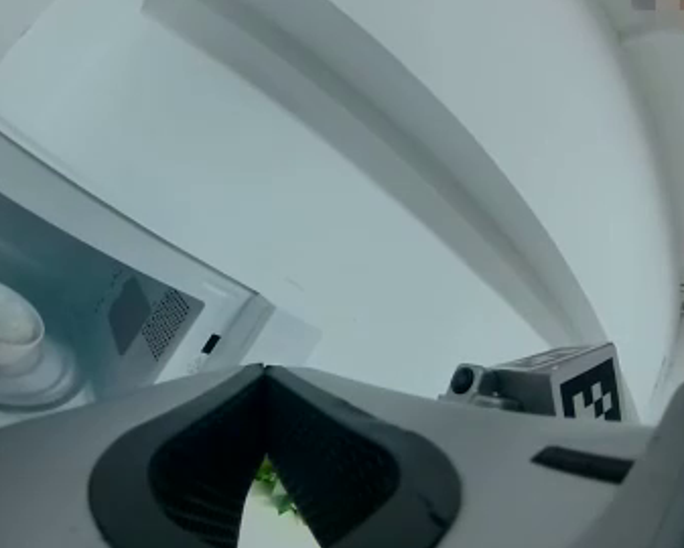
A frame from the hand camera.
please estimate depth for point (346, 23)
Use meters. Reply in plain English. Point (346, 23) lies at roughly 0.430 meters from the camera.
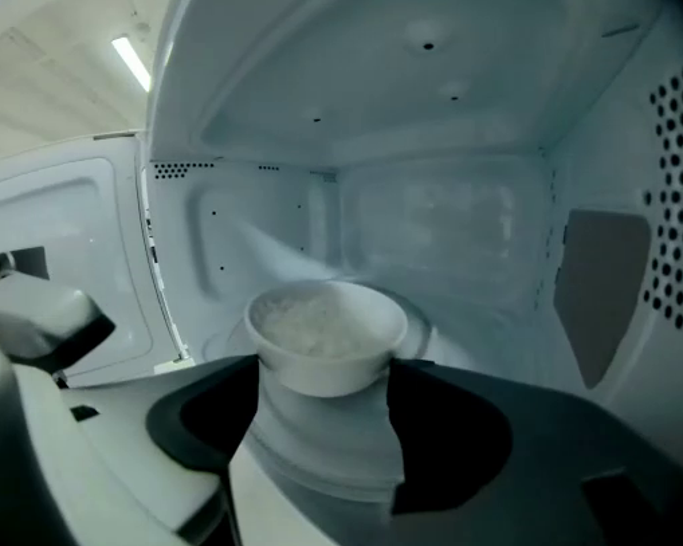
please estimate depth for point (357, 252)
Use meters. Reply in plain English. Point (357, 252) lies at roughly 0.333 meters from the camera.
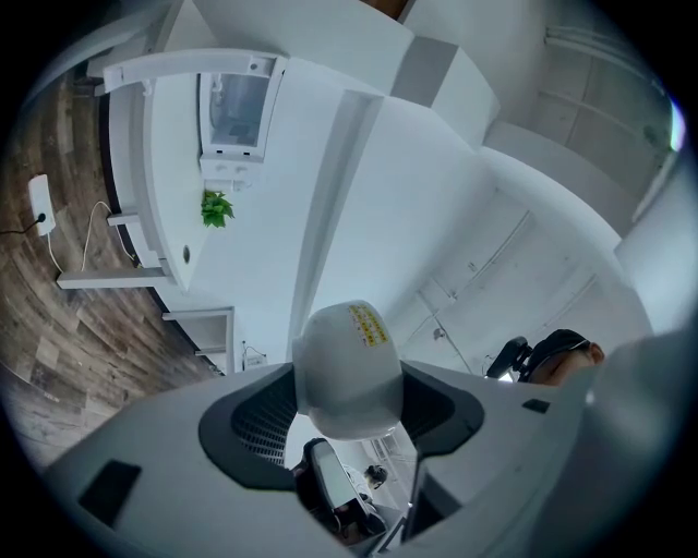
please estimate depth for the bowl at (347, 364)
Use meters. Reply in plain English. The bowl at (347, 364) lies at roughly 0.071 meters from the camera.
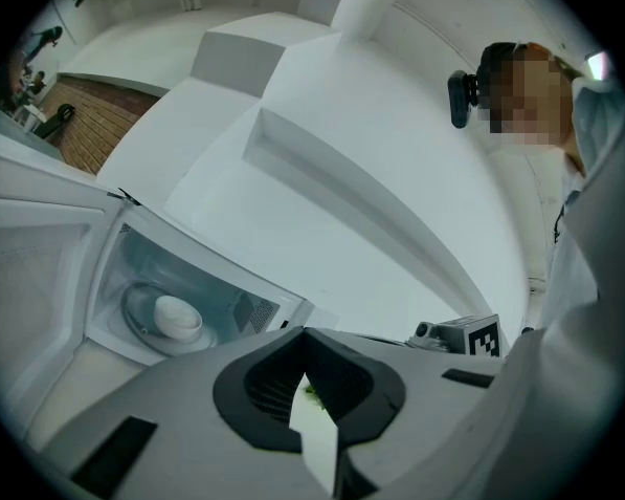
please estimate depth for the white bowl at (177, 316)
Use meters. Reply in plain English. The white bowl at (177, 316) lies at roughly 0.234 meters from the camera.
